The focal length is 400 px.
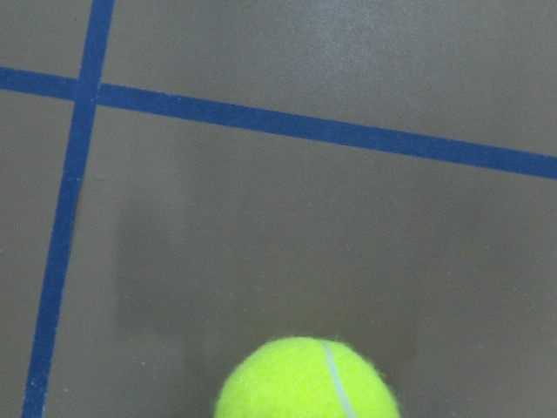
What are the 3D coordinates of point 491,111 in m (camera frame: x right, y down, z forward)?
(0.096, -0.043, 0.181)

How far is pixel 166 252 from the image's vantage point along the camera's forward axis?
7.22 inches

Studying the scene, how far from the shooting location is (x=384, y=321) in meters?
0.18

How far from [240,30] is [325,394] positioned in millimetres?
153

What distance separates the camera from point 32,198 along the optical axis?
0.18m

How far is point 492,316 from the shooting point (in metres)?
0.18

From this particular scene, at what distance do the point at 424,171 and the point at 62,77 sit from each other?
170 mm

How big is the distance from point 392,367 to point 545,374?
7.0cm

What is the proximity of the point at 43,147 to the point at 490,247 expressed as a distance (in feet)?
0.69

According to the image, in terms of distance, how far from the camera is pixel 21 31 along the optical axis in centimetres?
18.3

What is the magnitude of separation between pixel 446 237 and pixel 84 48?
186 mm

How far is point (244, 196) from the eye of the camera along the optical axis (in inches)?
7.19

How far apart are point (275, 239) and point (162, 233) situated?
2.04 inches

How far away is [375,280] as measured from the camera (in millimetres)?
182

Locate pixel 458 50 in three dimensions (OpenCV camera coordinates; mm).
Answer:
(81, -71, 181)

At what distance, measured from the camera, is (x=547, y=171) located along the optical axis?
0.18 m

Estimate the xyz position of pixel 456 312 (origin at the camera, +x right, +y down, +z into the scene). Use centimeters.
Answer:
(8.1, 4.8, 18.2)

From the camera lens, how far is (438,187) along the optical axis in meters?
0.18
